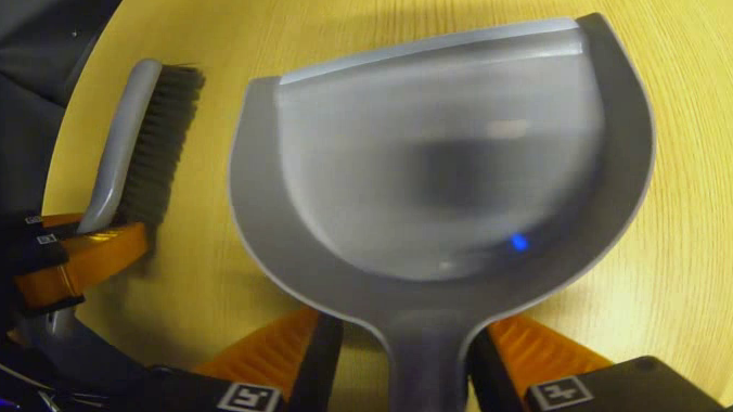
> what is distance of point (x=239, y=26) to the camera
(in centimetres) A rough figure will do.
27
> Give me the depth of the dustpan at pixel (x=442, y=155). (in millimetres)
164
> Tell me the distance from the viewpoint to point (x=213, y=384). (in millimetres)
76
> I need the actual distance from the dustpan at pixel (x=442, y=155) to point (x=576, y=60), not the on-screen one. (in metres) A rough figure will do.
0.09
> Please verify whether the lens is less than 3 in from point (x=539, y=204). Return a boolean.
False
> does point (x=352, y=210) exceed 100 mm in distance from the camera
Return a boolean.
True
